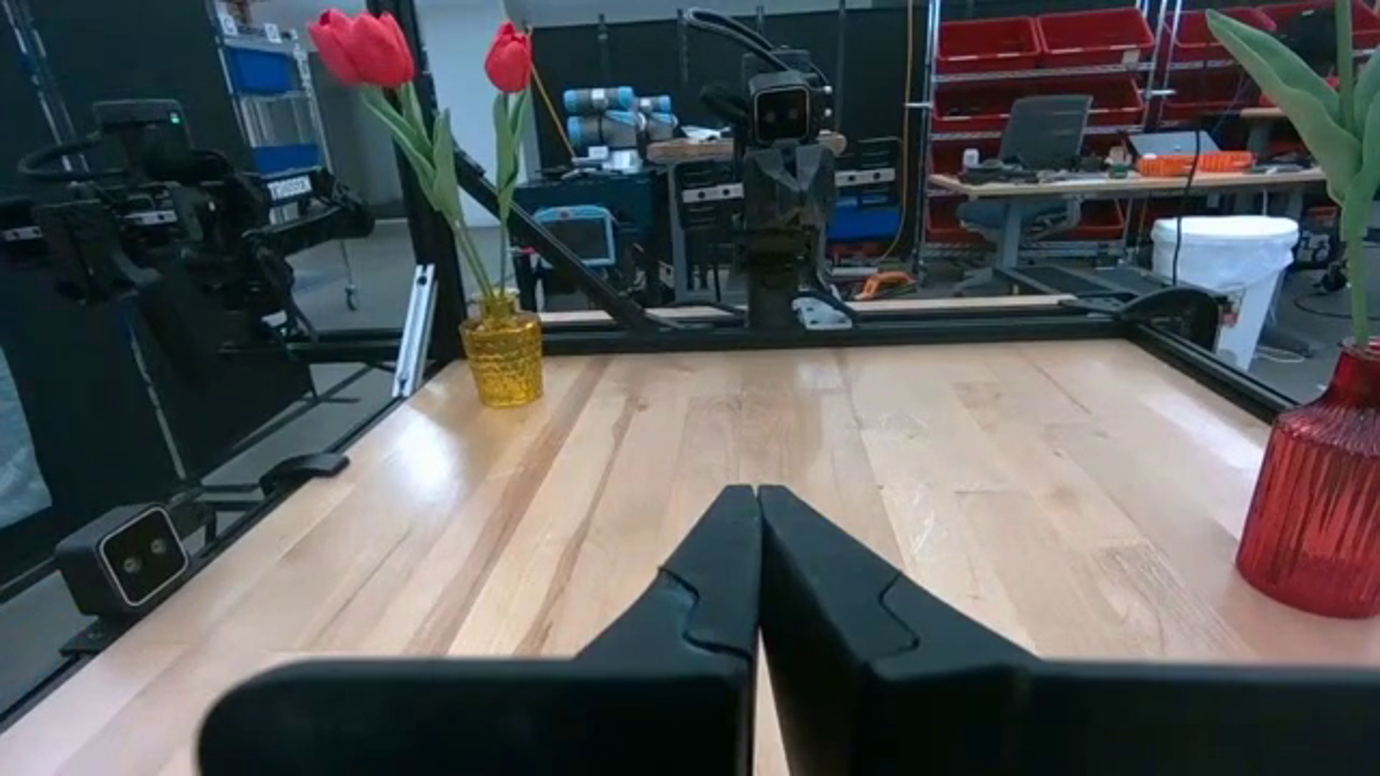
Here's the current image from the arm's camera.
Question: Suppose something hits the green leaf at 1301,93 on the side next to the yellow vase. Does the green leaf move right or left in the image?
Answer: right

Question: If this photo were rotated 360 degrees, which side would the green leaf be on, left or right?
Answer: right

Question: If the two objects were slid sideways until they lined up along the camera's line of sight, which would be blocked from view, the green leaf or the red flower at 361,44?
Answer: the red flower

